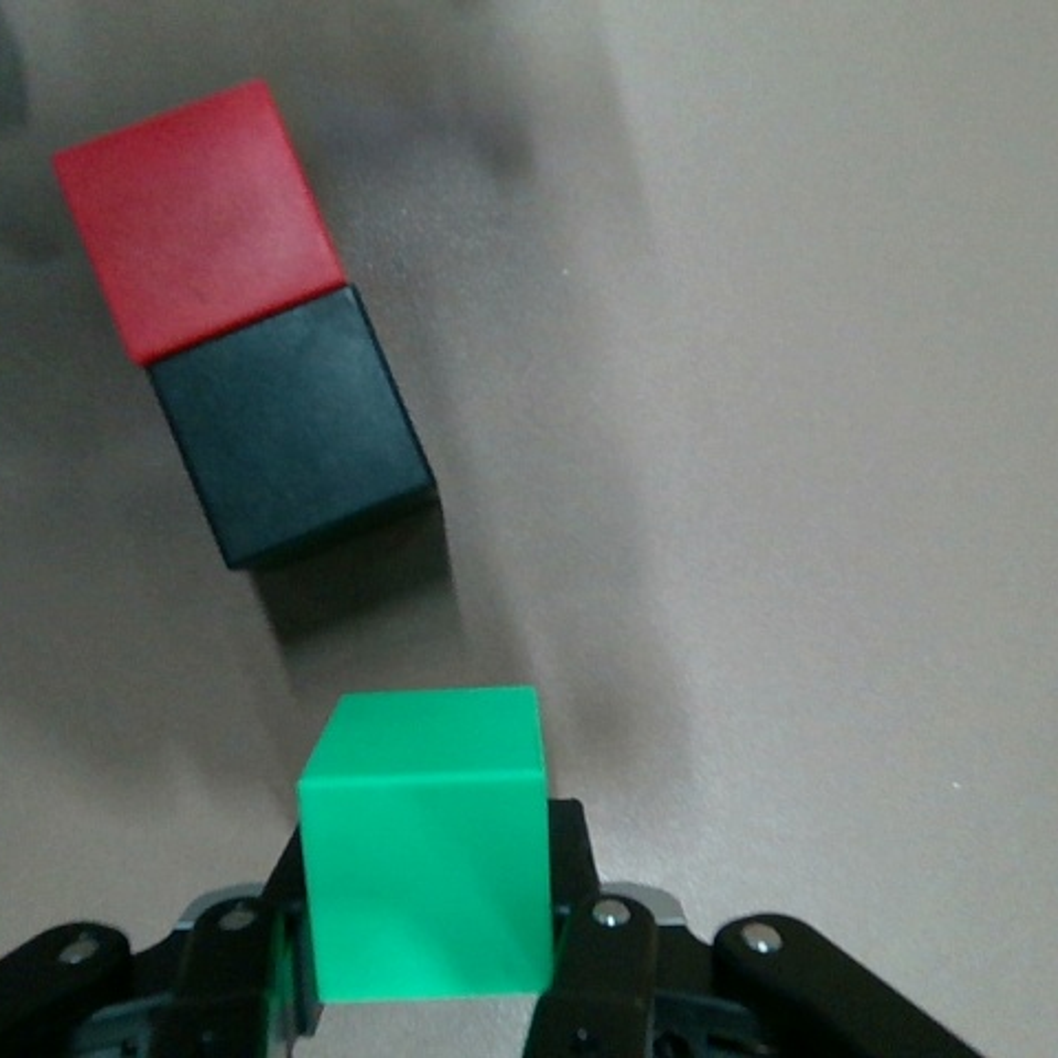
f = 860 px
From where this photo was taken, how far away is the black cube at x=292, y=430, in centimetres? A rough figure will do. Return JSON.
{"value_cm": 12}

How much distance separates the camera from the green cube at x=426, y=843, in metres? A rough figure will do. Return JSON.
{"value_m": 0.11}

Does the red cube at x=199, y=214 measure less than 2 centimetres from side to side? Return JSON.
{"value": false}

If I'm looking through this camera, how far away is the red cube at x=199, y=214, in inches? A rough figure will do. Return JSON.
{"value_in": 5}

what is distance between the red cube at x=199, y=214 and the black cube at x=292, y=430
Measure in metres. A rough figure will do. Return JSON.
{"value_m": 0.03}

